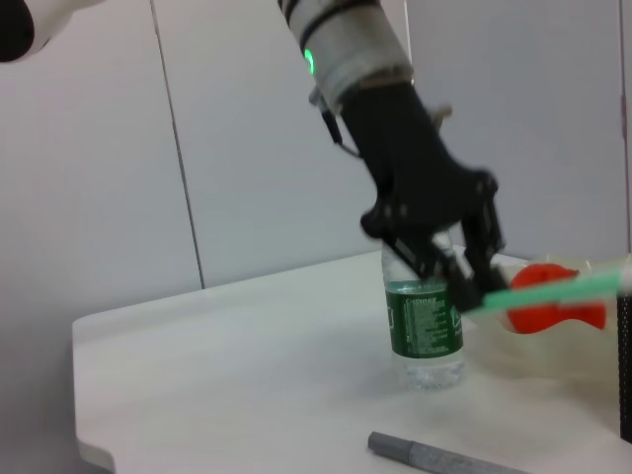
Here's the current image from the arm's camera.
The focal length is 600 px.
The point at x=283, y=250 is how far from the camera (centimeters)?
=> 96.7
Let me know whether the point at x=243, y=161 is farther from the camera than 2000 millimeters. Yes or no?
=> no
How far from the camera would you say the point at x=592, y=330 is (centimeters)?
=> 42.2
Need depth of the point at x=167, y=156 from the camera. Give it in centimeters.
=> 87.8
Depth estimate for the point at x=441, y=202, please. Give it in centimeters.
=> 36.1
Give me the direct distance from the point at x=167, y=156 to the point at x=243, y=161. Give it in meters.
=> 0.114
